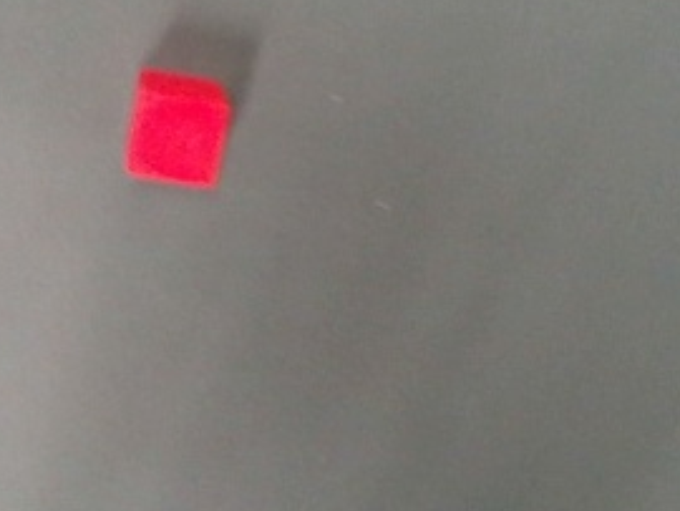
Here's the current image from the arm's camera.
Camera distance of pixel (285, 343)?
1: 22.3 cm
2: 46.0 cm
2
Pixel (421, 348) and pixel (66, 202): which is further from the camera?
1: pixel (421, 348)
2: pixel (66, 202)
1
Which has the larger depth value, pixel (190, 114) or pixel (81, 502)?
1: pixel (190, 114)
2: pixel (81, 502)
2
Under 70 cm from the camera, pixel (391, 441)?
1: Yes
2: No
1
I want to know how far pixel (66, 69) is from the camera.
1: 38.6 cm
2: 20.5 cm
1
